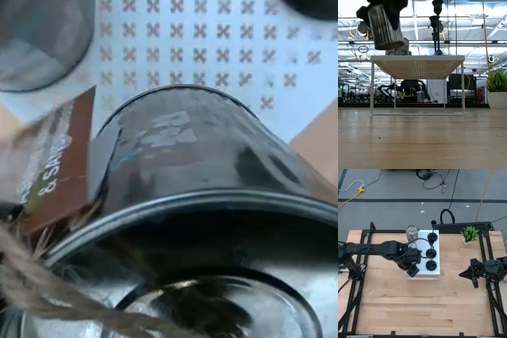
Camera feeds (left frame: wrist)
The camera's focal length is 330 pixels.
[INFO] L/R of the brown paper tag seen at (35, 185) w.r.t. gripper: Left
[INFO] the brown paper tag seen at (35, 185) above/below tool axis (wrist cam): Up by 2.8 centimeters
